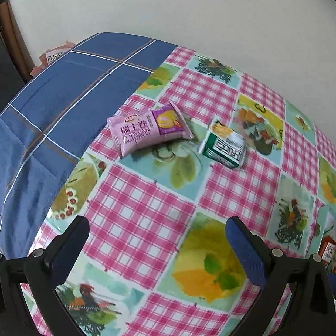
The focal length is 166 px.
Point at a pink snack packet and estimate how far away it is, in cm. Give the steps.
Position in the image: (146, 131)
Edge pixels: (145, 112), (153, 145)
Size in pixels = √((153 - 145)² + (145 - 112)²) = 34 px
Real size ≈ 4.5 cm
Distance = focal length · real size / size in pixels = 166 · 4.5 / 34 = 22.0 cm
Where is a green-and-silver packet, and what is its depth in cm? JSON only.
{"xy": [225, 146], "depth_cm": 21.1}
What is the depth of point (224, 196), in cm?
21.4
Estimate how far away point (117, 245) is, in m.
0.184
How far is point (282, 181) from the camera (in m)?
0.226
